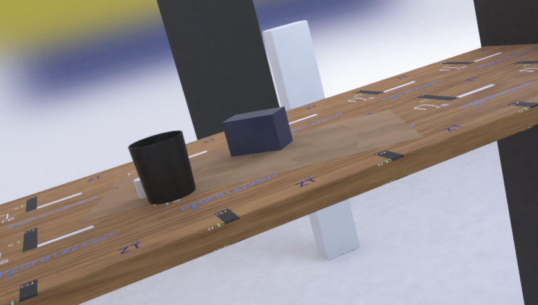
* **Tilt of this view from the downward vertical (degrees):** 77
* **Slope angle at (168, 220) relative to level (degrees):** 0
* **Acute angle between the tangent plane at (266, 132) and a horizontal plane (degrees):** 90
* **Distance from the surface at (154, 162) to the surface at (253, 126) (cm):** 21.4
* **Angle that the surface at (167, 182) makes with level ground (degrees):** 87
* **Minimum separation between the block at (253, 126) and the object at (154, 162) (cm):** 13.1
